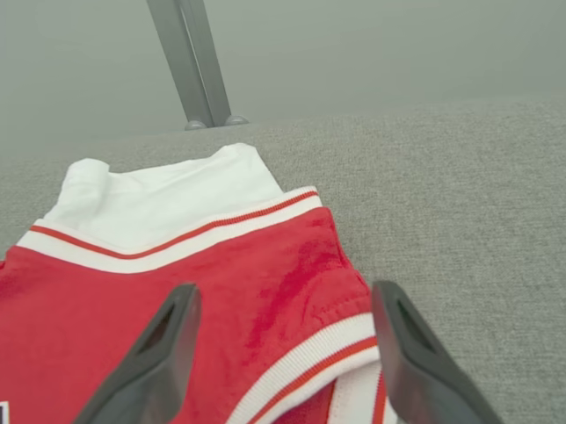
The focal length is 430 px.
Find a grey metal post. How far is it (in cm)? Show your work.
Pixel: (178, 34)
Edge pixels: (161, 43), (209, 27)
Apparent size = sqrt((209 - 161)^2 + (43 - 27)^2) = 51 px
True size: about 7.1 cm
Distance from the camera = focal length * true size / apparent size = 430 * 7.1 / 51 = 59.9 cm
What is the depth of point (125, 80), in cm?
63.2
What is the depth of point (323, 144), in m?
0.282
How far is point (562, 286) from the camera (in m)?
0.166
